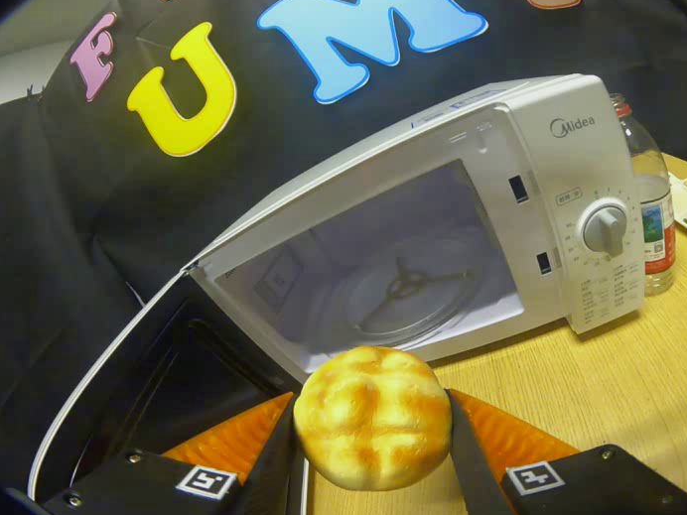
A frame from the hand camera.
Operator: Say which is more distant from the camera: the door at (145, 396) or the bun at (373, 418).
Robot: door
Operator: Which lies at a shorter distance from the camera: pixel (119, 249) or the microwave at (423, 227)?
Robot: microwave at (423, 227)
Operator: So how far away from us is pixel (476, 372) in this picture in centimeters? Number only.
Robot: 28.6
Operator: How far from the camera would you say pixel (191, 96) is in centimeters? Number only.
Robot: 58.0
